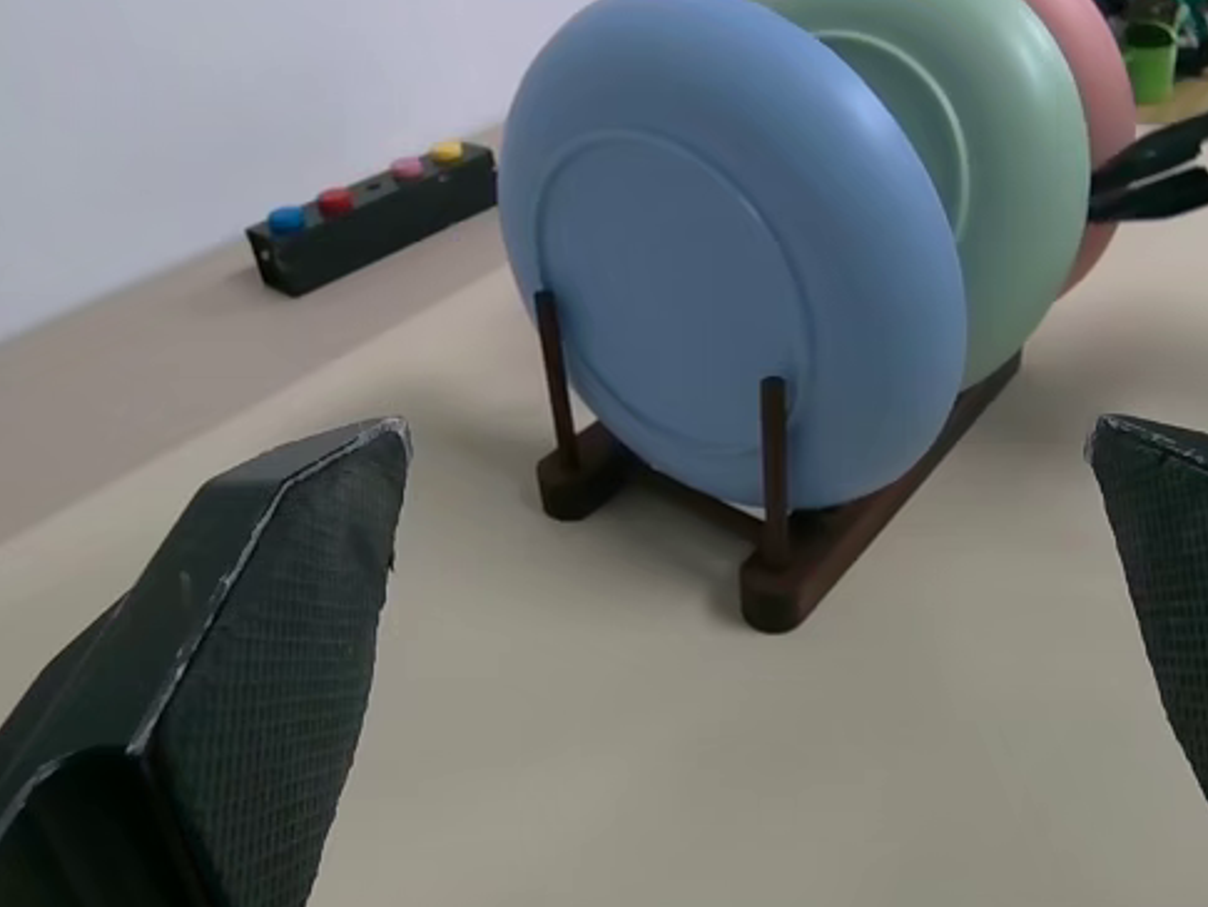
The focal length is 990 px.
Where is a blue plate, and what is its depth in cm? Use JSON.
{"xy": [721, 205], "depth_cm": 28.4}
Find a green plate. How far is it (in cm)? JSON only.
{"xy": [942, 38], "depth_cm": 33.5}
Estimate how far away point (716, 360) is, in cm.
31.6
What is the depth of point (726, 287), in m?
0.298
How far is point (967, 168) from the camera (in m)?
0.338
